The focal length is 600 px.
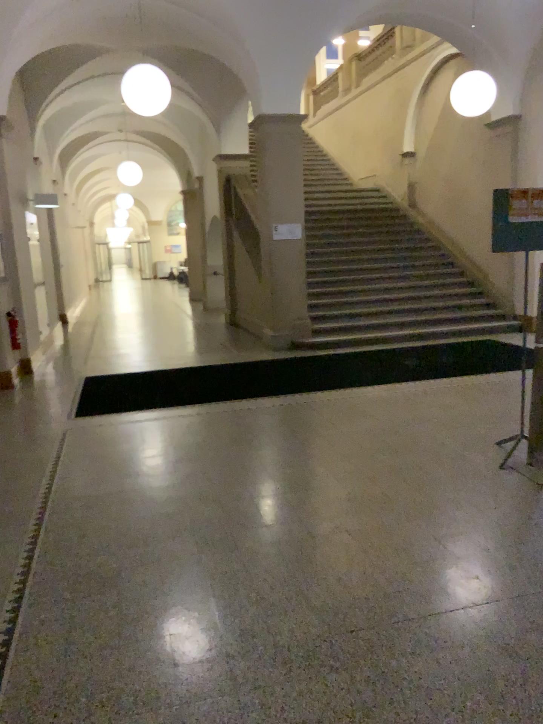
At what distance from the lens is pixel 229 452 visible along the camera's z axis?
14.8 feet

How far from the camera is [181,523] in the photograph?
3.39m

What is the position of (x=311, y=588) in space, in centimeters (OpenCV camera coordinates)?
(18, 105, 269)

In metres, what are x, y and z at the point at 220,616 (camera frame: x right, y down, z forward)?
(-0.21, 1.09, 2.51)

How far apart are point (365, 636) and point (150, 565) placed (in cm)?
113

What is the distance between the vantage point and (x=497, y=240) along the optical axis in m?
3.88

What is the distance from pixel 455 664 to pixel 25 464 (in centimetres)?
335

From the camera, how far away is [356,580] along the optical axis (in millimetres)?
2746

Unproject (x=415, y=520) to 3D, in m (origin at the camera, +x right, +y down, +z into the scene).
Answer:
(0.79, 0.91, 3.29)

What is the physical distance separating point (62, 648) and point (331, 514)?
62.3 inches

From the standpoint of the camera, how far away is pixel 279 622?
246cm

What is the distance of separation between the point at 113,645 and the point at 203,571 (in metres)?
0.60

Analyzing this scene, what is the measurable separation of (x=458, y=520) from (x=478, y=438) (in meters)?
1.38

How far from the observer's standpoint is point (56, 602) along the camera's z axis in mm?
2680

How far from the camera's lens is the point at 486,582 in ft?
8.77

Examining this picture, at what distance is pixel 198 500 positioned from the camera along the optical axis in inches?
145

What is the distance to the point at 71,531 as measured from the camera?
11.0 ft
